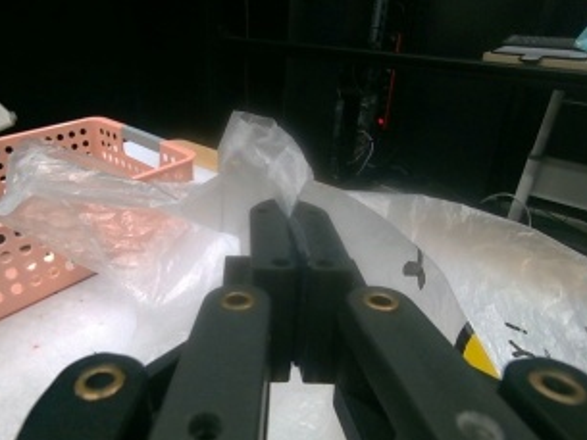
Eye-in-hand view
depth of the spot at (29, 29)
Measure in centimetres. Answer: About 108.8 cm
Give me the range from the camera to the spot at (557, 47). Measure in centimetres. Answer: About 116.4 cm
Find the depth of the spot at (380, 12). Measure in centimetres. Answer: About 195.4 cm
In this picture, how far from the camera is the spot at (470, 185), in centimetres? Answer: About 178.6 cm
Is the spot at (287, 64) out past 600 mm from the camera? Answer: Yes
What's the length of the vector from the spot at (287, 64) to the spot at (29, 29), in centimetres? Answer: About 82.3 cm
